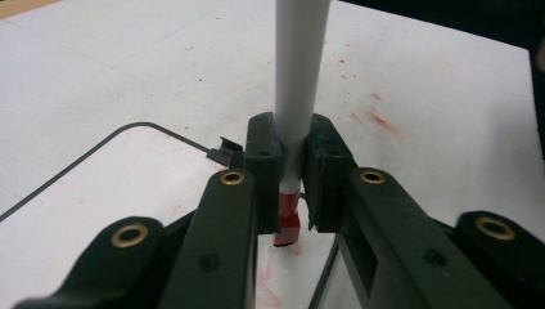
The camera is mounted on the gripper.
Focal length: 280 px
**What's the length of the vector from the spot at (120, 17) to the spot at (30, 277)?
(A) 0.283 m (B) 0.176 m**
A

**Depth to the spot at (288, 120), please.
(A) 0.145 m (B) 0.088 m**
B

**Is it the case that the spot at (30, 277) lies farther from the camera than the spot at (120, 17)?
(A) No (B) Yes**
A

**Please tell me the depth of the spot at (109, 175) as seen from the camera.
(A) 0.168 m (B) 1.656 m (C) 0.773 m (D) 0.361 m**
A

